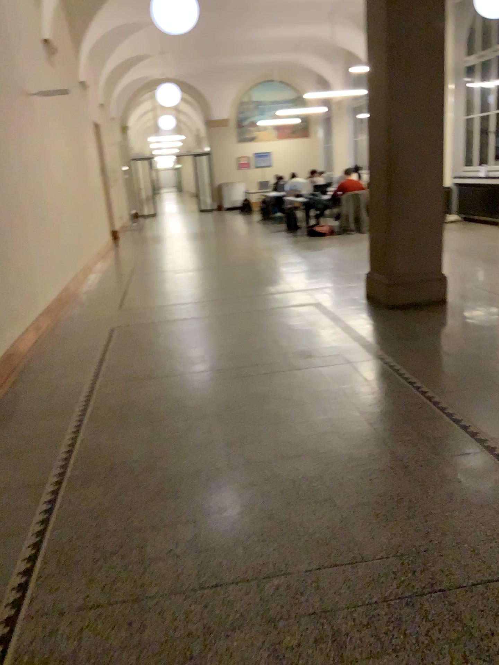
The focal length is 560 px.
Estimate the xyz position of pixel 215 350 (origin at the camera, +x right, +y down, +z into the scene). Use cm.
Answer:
(-26, 21, 449)

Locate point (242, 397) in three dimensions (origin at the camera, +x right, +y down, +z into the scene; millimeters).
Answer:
(-43, 462, 3561)

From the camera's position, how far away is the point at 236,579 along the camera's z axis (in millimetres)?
1973

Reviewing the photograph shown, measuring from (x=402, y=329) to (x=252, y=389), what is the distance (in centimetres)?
166

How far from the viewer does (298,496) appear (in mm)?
2449

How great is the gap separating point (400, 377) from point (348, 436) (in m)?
0.91

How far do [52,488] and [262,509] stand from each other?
3.41 feet

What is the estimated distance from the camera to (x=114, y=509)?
2.45 meters

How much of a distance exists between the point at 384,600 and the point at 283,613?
337 millimetres

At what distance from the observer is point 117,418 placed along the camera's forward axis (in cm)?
338

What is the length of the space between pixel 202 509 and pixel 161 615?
601mm

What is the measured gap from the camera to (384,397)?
3402 mm

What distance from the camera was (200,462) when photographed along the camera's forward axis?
280 cm

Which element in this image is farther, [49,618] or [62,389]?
[62,389]

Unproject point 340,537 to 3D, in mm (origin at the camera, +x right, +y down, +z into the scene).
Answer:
(357, 823, 2156)

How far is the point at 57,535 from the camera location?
7.58 ft

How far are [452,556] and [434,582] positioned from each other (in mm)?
157

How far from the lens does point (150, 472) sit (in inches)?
108

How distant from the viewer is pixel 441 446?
277cm
